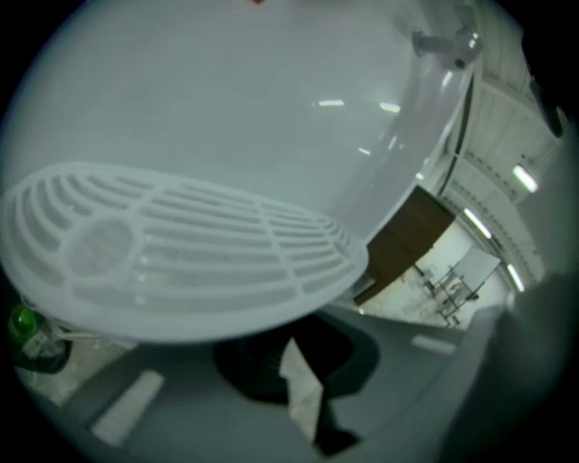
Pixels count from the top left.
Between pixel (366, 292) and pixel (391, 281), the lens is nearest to pixel (391, 281).
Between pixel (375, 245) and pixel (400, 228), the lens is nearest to pixel (400, 228).
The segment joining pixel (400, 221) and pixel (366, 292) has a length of 17.7 inches.
